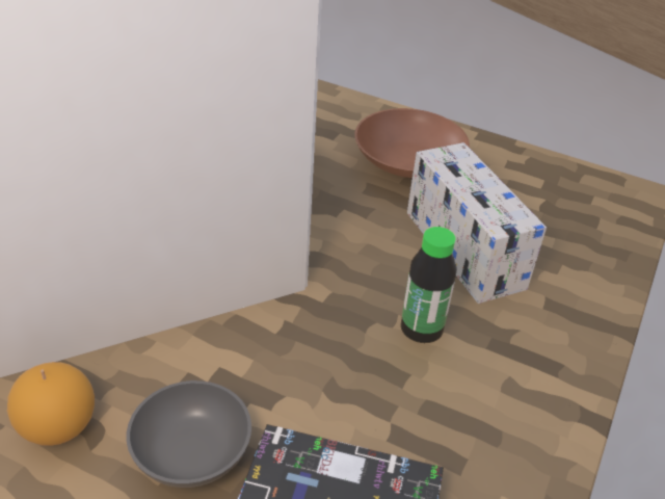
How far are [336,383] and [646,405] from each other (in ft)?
4.00

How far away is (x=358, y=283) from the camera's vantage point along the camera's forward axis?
0.84 metres

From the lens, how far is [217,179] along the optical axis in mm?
688

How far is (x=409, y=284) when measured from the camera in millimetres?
751

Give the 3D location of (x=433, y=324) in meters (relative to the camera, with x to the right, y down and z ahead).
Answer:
(0.101, 0.075, 0.767)

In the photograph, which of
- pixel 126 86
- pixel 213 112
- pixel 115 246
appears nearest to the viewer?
pixel 126 86

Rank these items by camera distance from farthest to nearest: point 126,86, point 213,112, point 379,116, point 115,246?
point 379,116, point 115,246, point 213,112, point 126,86

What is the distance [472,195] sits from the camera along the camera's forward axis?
827 mm

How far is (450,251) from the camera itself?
2.353 ft

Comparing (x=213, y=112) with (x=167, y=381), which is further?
(x=167, y=381)

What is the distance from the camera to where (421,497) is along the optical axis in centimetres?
61.9

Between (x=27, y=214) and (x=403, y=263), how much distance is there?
0.41 m

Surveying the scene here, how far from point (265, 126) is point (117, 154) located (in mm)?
129

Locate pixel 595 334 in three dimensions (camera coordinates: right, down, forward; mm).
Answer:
(277, 89, 807)

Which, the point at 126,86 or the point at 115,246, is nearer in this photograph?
the point at 126,86

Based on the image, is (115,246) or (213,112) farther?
(115,246)

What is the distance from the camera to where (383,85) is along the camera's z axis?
9.021ft

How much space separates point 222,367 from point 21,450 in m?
0.19

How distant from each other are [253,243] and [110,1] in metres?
0.28

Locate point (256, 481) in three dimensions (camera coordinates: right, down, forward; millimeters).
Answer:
(-62, 188, 621)

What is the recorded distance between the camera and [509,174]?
40.29 inches

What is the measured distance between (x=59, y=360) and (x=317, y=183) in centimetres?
39.3

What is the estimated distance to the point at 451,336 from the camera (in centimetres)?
79.3
